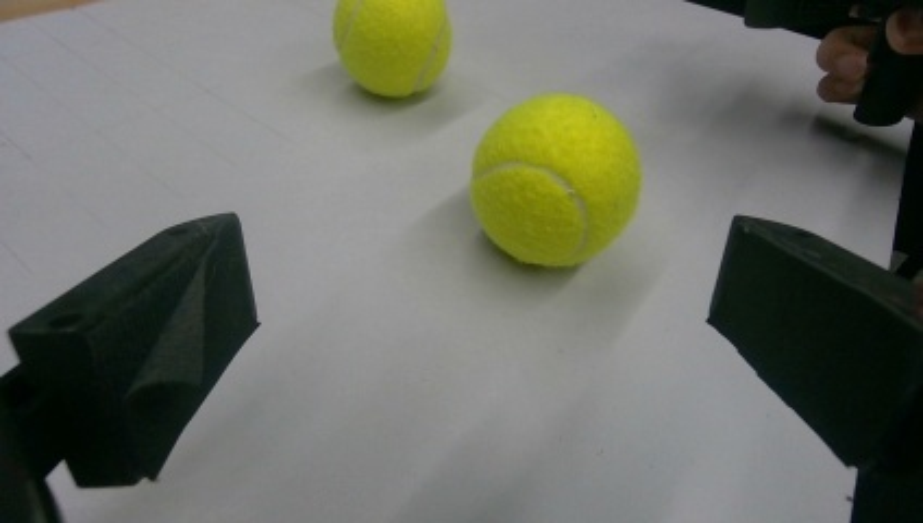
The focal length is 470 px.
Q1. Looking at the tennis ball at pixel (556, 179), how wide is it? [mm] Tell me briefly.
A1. 61 millimeters wide.

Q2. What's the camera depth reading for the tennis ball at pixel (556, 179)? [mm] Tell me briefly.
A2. 157 millimeters.

